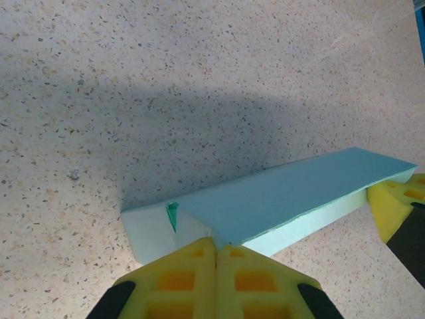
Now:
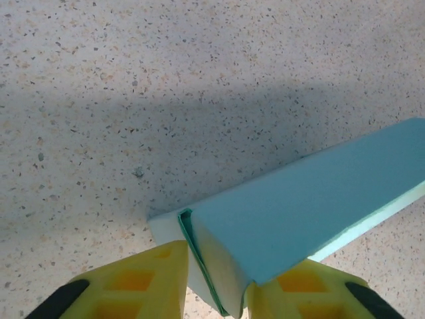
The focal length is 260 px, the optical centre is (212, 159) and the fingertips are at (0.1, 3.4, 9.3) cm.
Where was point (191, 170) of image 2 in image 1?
[131, 177]
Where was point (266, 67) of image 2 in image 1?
[219, 82]
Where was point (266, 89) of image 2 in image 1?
[216, 103]
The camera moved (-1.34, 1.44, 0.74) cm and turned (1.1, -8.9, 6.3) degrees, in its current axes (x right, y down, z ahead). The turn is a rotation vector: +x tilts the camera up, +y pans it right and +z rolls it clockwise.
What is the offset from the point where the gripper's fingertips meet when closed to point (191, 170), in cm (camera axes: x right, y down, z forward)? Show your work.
In image 1: (131, 177)
Lens distortion: small
Without the rotation = (131, 177) rotated by (-1.1, 8.9, -6.3) degrees = (176, 188)
Disparity in y = 188 - 170 = 18 px
Pixels from centre = 188 - 159 = 29 px
Depth = (focal length * move down - pixels from centre * move ahead) / disparity = (260 * 1.44 - 29 * 0.74) / 18 = (374.4 - 21.46) / 18 = 352.94 / 18 = 19.6 cm
Right of the camera = (x - centre x) * depth / focal length = (191 - 212) * 19.6 / 260 = -1.6 cm
Down from the camera = (y - centre y) * depth / focal length = (170 - 159) * 19.6 / 260 = 0.8 cm
Offset = (right, down, depth) - fingertips = (-1.6, 0.8, 19.6) - (0.1, 3.4, 9.3) = (-1.7, -2.6, 10.3) cm
Between the fingers? no
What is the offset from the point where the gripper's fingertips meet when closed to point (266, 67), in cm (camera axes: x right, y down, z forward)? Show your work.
In image 1: (219, 82)
Lens distortion: small
Without the rotation = (219, 82) rotated by (-1.1, 8.9, -6.3) degrees = (251, 84)
Disparity in y = 84 - 67 = 17 px
Pixels from centre = 84 - 159 = -75 px
Depth = (focal length * move down - pixels from centre * move ahead) / disparity = (260 * 1.44 - (-75) * 0.74) / 17 = (374.4 - (-55.5)) / 17 = 429.9 / 17 = 25.3 cm
Right of the camera = (x - centre x) * depth / focal length = (266 - 212) * 25.3 / 260 = 5.3 cm
Down from the camera = (y - centre y) * depth / focal length = (67 - 159) * 25.3 / 260 = -9.0 cm
Offset = (right, down, depth) - fingertips = (5.3, -9.0, 25.3) - (0.1, 3.4, 9.3) = (5.2, -12.4, 16.0) cm
Between the fingers? no
